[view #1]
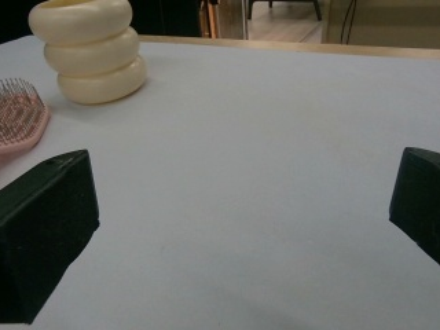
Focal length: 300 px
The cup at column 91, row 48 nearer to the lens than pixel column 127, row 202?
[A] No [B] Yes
[A]
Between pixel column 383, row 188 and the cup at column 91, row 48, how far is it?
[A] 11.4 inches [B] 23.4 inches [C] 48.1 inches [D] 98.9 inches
[A]
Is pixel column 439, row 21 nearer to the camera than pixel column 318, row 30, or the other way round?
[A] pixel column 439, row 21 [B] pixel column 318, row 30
[A]
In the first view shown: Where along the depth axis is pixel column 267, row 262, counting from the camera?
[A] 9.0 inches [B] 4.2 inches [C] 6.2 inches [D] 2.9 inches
[C]
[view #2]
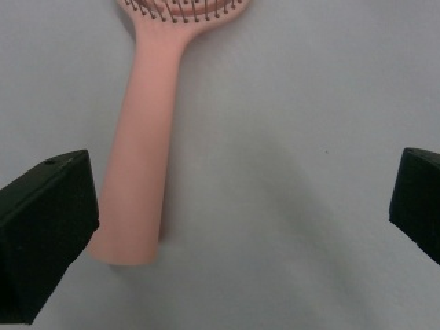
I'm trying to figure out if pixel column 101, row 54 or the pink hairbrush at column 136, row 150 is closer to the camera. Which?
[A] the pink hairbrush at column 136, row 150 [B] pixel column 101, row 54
[A]
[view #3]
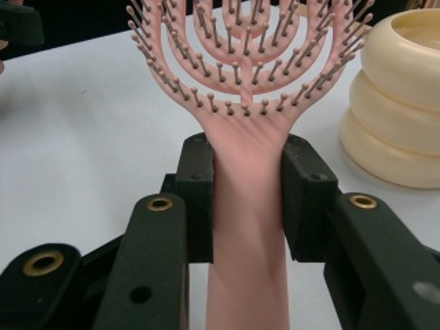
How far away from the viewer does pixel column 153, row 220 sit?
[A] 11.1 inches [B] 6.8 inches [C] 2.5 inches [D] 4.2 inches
[C]
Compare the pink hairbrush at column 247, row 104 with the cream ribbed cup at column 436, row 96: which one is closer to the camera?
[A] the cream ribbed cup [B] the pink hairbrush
[B]
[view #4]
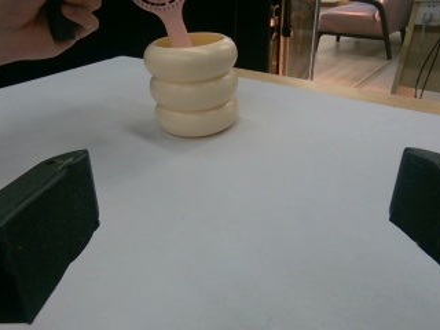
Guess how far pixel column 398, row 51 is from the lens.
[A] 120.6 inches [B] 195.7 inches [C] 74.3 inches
[A]
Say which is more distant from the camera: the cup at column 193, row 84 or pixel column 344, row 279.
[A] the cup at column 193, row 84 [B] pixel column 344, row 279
[A]
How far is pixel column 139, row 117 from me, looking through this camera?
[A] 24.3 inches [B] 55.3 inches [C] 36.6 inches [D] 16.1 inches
[D]
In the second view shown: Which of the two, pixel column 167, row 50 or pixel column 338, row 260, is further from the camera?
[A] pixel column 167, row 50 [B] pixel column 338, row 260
[B]
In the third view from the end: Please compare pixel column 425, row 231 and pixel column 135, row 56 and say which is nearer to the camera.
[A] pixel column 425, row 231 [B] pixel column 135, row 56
[A]
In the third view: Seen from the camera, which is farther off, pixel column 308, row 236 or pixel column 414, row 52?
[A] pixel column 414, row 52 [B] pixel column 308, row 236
[A]
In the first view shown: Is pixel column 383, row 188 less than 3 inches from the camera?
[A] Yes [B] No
[B]
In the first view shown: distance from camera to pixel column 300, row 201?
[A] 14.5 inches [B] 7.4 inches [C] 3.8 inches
[B]
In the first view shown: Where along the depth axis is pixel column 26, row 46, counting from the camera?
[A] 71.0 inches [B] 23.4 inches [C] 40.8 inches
[B]
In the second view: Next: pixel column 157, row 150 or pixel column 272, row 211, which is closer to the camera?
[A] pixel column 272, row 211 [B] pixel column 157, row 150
[B]
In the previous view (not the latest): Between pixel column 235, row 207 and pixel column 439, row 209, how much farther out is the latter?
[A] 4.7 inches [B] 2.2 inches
[A]
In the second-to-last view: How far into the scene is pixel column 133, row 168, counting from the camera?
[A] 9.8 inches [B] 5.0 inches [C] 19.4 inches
[A]
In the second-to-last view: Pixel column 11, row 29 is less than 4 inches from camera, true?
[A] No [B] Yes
[A]
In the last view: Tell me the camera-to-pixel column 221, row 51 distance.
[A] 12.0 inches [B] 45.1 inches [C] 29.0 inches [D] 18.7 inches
[A]
